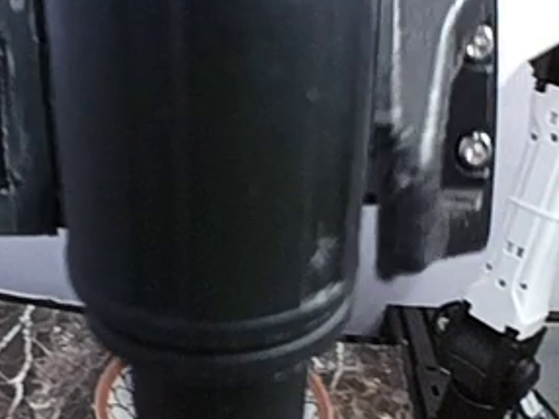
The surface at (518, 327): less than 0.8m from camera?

yes

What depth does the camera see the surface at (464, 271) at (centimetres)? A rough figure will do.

79

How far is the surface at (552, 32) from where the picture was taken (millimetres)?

350

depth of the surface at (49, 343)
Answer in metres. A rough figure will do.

0.66

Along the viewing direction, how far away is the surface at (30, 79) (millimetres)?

144

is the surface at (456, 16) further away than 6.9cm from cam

yes

